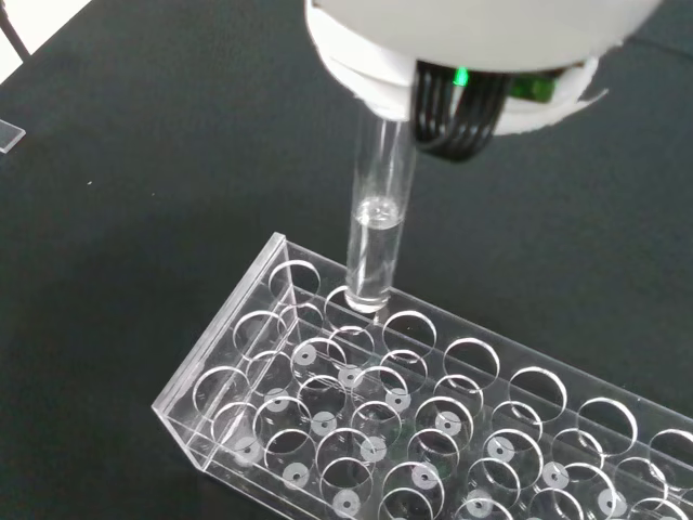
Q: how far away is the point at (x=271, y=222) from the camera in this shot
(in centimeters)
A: 35
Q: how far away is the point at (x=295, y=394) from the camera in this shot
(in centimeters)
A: 29
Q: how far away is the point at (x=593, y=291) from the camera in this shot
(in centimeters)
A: 33
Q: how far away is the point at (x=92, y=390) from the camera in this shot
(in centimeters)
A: 30
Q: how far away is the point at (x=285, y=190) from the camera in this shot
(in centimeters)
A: 36
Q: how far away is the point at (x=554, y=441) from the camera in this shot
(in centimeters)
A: 28
